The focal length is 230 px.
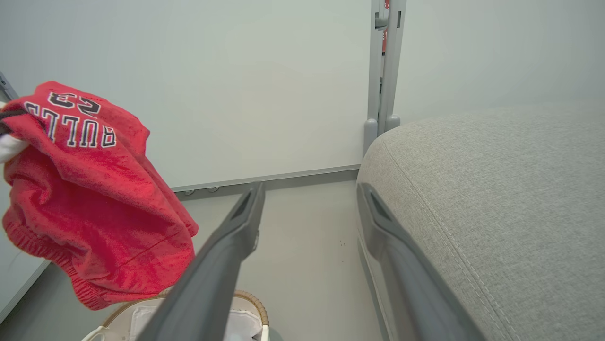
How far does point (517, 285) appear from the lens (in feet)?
0.587

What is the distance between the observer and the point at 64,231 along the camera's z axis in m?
0.181

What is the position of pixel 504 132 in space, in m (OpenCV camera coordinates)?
(0.287, -0.053, 0.320)

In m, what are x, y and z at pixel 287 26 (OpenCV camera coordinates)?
(-0.034, -0.338, 0.543)

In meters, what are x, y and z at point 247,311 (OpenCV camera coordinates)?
(-0.097, 0.254, 0.408)

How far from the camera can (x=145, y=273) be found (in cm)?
22.0

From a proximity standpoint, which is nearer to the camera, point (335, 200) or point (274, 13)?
point (274, 13)

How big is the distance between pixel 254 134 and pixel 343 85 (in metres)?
0.293

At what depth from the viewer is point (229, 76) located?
1.963 ft

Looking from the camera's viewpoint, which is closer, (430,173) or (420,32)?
(430,173)

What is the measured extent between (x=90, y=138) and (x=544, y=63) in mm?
993

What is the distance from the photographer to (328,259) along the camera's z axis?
0.587 m

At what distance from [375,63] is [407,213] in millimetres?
458

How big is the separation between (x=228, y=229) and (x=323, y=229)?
2.002 ft

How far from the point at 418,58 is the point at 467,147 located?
0.396m

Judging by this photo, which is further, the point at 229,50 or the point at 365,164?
the point at 229,50

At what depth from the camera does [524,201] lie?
226 millimetres

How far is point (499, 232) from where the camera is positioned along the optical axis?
0.213 metres

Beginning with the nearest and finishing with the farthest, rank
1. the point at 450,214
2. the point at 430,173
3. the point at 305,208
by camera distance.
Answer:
1. the point at 450,214
2. the point at 430,173
3. the point at 305,208

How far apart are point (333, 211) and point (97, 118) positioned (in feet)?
2.020

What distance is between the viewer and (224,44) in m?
0.556

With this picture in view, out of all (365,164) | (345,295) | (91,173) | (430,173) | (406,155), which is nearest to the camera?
(91,173)

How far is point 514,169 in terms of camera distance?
26.0cm
